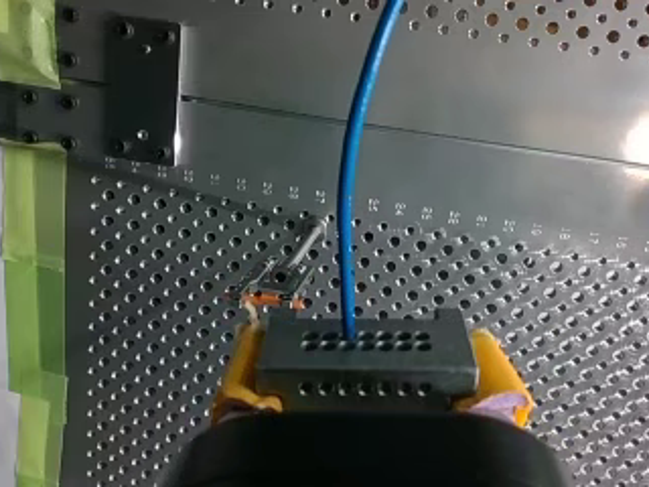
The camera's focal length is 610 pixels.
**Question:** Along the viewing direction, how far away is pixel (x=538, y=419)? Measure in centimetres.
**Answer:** 47 centimetres

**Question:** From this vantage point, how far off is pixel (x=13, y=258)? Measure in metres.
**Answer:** 0.50 metres

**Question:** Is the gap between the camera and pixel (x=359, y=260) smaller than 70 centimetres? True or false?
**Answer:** true

